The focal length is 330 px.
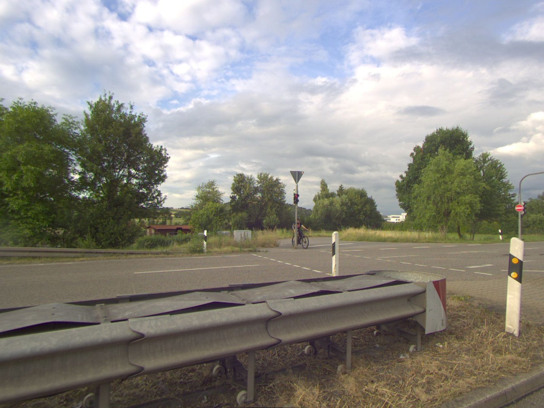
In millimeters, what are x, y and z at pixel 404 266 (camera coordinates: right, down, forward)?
(4070, 1834, 10323)

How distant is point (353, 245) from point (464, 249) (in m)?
5.63

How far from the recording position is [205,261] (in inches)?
444

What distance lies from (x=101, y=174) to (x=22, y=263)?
514cm

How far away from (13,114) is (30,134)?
1273 millimetres

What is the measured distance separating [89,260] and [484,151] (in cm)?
3914

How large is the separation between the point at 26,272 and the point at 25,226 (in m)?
6.76

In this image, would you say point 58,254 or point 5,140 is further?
point 5,140

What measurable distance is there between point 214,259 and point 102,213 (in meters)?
7.16

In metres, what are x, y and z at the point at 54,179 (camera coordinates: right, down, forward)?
(-9.70, -1.04, 14.81)

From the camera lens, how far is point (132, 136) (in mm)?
15286

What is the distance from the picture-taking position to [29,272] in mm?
8926

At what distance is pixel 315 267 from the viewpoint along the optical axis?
1006 centimetres

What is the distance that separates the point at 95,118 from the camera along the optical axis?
15.2 meters

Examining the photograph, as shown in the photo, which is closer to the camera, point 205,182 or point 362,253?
point 362,253

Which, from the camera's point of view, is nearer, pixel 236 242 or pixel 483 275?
pixel 483 275

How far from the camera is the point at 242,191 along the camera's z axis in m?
78.1

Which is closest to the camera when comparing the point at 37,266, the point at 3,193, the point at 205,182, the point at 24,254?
the point at 37,266

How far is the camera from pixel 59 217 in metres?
14.8

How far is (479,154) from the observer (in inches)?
1436

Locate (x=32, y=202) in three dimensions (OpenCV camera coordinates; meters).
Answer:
(-10.32, -0.08, 14.33)

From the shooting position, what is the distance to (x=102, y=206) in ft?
55.5

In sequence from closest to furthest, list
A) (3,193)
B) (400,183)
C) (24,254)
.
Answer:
1. (24,254)
2. (3,193)
3. (400,183)
